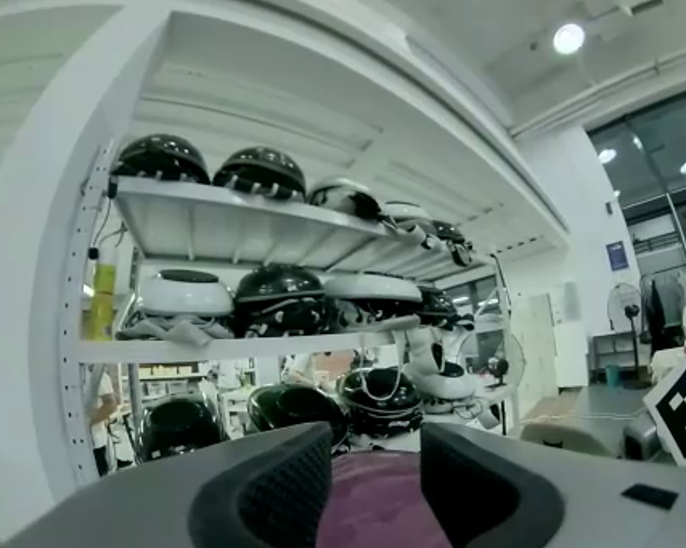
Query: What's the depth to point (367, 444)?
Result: Looks like 72.8cm.
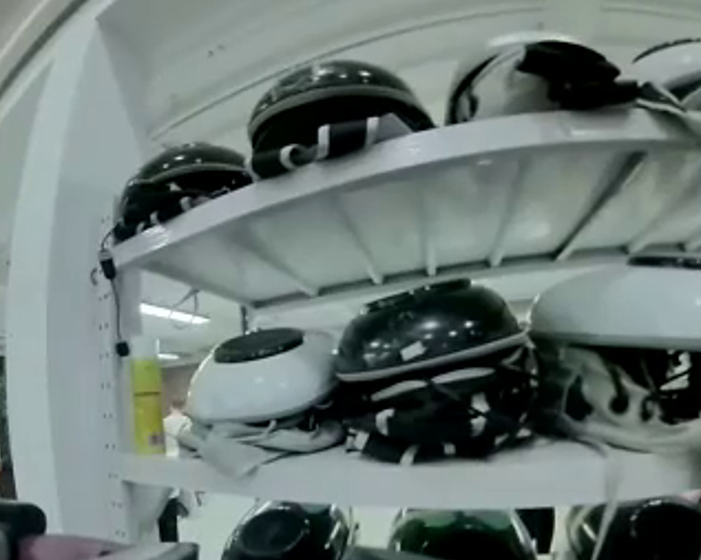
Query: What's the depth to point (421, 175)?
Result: Looks like 47.4cm.
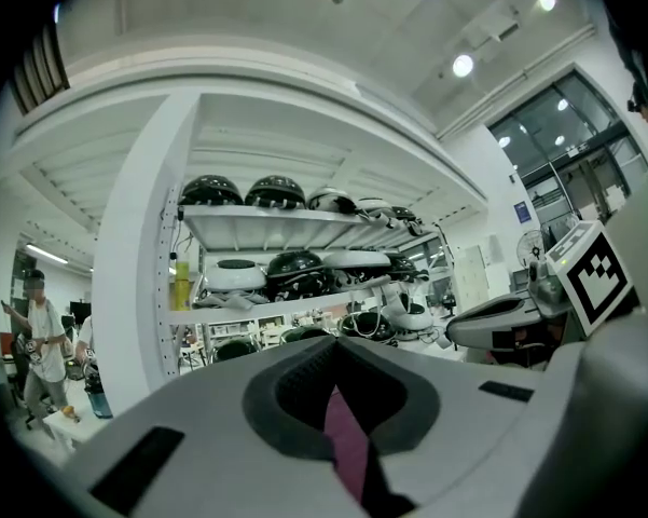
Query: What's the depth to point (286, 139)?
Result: Looks like 135.0cm.
